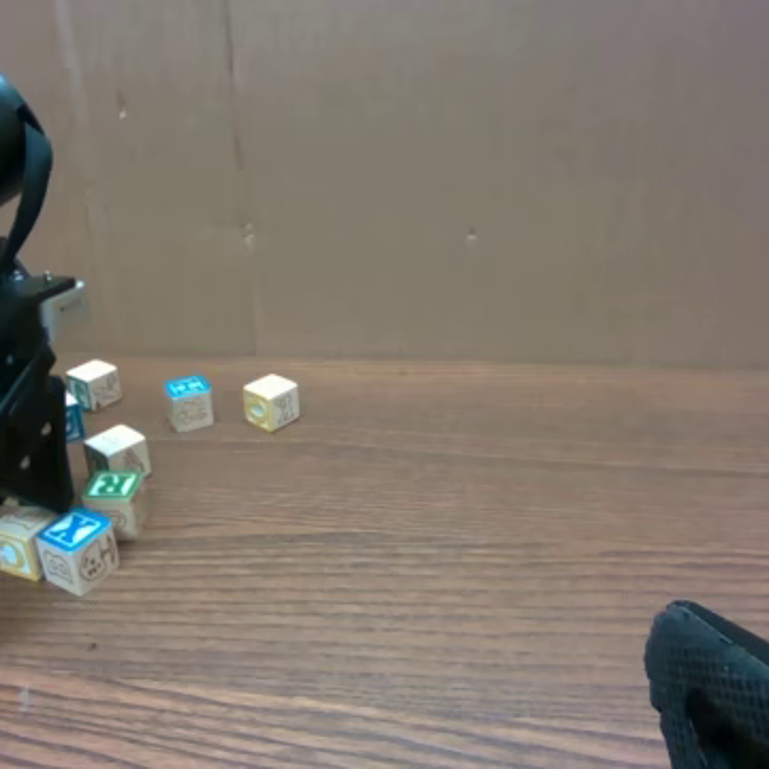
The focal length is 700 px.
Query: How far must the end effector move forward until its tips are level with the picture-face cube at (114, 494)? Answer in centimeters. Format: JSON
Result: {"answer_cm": 26.7}
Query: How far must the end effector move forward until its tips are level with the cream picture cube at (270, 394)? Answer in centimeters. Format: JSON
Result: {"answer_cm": 39.2}
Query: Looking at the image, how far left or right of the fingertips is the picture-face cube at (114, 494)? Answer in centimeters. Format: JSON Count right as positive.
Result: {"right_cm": -12.1}
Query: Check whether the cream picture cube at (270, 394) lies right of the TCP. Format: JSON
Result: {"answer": false}
